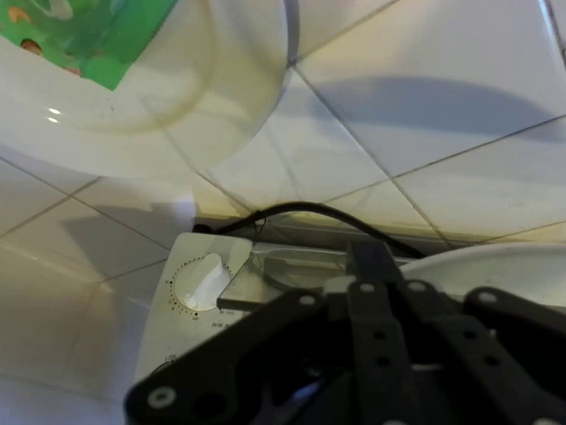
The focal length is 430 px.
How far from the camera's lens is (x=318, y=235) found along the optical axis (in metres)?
0.35

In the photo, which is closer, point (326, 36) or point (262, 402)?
point (262, 402)

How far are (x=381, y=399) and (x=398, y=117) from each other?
0.19 m

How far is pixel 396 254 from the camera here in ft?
1.16

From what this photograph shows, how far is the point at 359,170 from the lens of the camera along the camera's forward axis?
283mm

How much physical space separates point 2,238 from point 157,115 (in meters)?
0.27

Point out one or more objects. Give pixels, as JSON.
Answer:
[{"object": "glassy door panel", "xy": [288, 268]}]

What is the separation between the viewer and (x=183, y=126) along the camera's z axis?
242 millimetres

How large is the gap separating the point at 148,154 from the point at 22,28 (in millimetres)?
88

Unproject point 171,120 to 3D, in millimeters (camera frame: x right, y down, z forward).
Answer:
(-62, -51, 242)

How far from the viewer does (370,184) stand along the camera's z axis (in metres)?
0.29

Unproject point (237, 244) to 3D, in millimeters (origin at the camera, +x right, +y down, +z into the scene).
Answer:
(-33, 23, 319)

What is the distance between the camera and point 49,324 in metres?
0.44

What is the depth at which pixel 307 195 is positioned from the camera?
1.017 ft

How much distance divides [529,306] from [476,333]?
1.13 inches

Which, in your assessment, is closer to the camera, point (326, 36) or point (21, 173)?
point (326, 36)

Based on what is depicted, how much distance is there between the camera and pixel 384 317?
104mm

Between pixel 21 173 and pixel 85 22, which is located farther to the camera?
pixel 21 173
